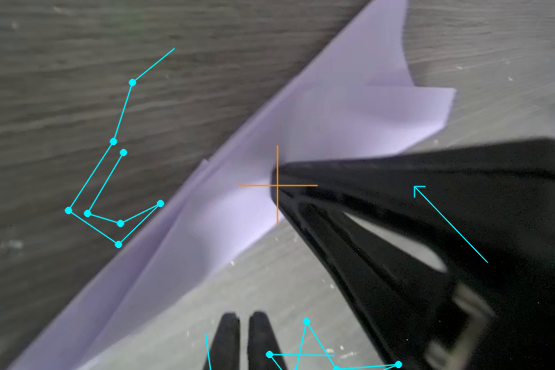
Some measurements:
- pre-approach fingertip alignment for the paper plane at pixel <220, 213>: Left by 0.6 cm / up by 2.3 cm.
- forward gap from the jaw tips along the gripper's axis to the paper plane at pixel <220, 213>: 2.8 cm.
